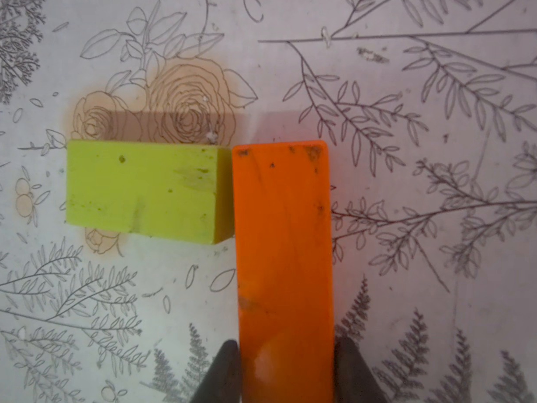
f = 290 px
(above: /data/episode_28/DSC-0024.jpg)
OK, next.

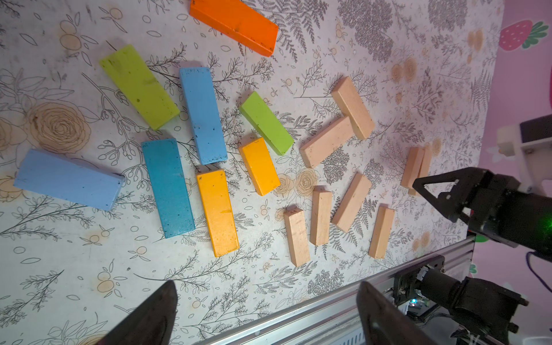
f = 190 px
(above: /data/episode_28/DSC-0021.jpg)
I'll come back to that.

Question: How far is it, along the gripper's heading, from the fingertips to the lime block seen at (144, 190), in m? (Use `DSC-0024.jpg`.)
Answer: Something like 0.026 m.

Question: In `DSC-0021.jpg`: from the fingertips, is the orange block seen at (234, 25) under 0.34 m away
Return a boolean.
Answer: True

